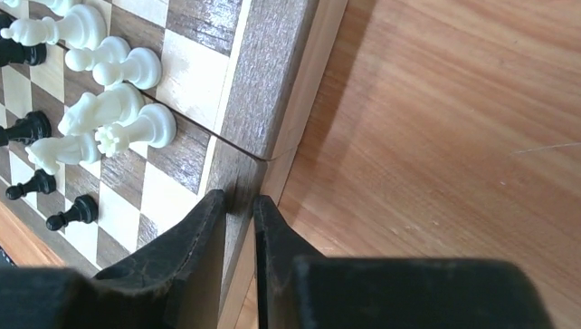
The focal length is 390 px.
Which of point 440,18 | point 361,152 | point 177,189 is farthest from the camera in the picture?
point 177,189

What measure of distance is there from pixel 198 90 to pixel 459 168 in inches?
3.87

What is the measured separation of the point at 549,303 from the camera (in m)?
0.130

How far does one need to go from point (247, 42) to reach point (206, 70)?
0.023m

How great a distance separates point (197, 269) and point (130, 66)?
0.111 meters

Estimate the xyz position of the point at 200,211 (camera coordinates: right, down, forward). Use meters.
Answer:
(-0.027, 0.014, 0.116)

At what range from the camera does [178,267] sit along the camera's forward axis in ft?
0.248

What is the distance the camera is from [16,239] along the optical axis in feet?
1.094

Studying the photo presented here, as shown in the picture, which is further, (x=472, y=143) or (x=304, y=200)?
(x=304, y=200)

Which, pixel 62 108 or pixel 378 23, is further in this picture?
pixel 62 108

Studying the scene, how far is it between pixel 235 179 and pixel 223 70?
1.71 inches

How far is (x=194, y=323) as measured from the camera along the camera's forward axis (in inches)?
2.95

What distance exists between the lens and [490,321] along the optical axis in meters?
0.033

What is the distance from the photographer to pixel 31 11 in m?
0.193

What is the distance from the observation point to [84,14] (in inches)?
6.53

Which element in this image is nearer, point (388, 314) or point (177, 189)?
point (388, 314)

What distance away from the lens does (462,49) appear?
0.118 m

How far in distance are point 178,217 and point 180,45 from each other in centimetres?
8.0

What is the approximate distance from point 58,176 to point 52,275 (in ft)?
0.786

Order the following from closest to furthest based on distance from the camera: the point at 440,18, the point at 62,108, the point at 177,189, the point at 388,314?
1. the point at 388,314
2. the point at 440,18
3. the point at 177,189
4. the point at 62,108

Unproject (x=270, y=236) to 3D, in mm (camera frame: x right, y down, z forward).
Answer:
(-5, 18, 97)

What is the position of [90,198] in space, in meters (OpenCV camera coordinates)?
(-0.119, 0.020, 0.221)

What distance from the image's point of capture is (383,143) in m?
0.139
